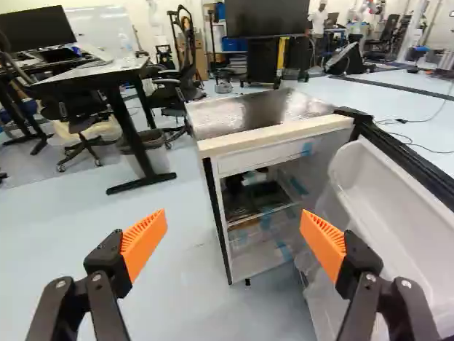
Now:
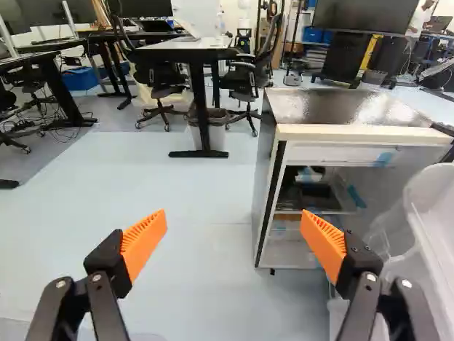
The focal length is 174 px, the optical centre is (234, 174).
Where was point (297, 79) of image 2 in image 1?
[228, 86]
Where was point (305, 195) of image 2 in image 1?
[256, 197]
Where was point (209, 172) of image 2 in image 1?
[158, 199]
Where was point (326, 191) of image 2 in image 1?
[273, 187]
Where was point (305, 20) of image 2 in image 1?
[220, 31]
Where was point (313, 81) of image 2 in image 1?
[242, 86]
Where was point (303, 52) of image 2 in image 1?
[227, 61]
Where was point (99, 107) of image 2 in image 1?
[7, 158]
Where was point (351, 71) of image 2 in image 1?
[271, 71]
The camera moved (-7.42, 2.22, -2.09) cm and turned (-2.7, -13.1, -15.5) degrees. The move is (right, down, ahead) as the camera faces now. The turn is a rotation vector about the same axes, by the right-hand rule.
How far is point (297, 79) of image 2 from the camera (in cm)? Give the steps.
In image 1: (228, 86)
Lens distortion: small
Corrected for the turn = (228, 86) rotated by (2.7, 13.1, 15.5) degrees = (295, 79)
Shift in x = 295 - 297 = -2 px, too small to triangulate
Depth by eye ≈ 359.1 cm
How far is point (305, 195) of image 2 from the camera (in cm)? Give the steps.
In image 1: (256, 197)
Lens distortion: small
Corrected for the turn = (256, 197) rotated by (2.7, 13.1, 15.5) degrees = (291, 201)
Shift in x = 291 - 305 = -14 px
Pixels from centre = 291 - 234 = 57 px
Depth = (focal length · move right - pixels from centre · move ahead) / shift = (174 · (-7.42) - 57 · (-2.09)) / (-14) = (-1291.08 - (-119.13)) / (-14) = -1171.95 / (-14) = 83.7 cm
